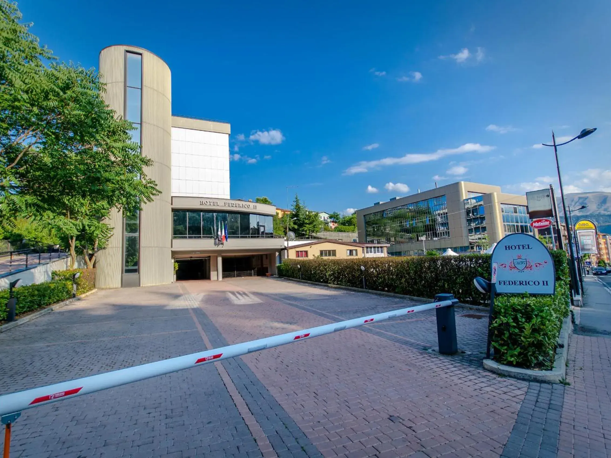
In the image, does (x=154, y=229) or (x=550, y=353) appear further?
(x=154, y=229)

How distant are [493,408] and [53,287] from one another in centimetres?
1671

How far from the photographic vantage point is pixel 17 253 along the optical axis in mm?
16579

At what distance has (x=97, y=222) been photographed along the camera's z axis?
66.0ft

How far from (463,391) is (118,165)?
10651mm

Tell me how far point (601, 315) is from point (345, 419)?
39.7 feet

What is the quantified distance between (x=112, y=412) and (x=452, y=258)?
38.3 ft

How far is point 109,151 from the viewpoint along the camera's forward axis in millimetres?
9369

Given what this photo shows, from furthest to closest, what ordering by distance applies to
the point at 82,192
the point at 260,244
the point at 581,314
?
the point at 260,244 → the point at 581,314 → the point at 82,192

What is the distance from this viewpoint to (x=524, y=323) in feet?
15.6

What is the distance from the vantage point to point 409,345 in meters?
6.54

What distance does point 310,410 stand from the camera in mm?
3872

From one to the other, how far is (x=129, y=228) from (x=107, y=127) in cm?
1841

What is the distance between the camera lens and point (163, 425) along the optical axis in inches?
142

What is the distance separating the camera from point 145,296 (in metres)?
18.0

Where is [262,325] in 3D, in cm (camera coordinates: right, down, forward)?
(-128, 281, 909)

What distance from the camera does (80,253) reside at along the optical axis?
2306 cm

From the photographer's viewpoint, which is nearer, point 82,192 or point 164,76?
point 82,192

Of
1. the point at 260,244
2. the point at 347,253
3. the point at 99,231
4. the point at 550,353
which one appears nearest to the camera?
the point at 550,353

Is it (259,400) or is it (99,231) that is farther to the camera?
(99,231)

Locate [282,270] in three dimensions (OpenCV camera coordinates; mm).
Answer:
(-2382, 4297, 31823)

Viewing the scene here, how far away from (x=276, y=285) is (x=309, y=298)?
28.6 feet

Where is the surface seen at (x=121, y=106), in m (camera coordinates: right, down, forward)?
(-15.11, -10.04, 25.18)
